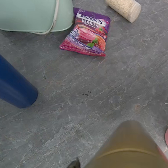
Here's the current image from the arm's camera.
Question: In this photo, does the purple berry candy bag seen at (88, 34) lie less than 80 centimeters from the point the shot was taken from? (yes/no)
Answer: Yes.

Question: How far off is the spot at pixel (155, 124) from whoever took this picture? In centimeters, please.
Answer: Around 38 centimeters.

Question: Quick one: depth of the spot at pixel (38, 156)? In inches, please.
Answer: It's about 16 inches away.

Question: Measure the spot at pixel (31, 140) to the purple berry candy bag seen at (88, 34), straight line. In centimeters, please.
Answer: I get 31 centimeters.

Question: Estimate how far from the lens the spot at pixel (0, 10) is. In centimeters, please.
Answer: Around 46 centimeters.

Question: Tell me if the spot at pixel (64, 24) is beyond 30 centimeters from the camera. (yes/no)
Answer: Yes.

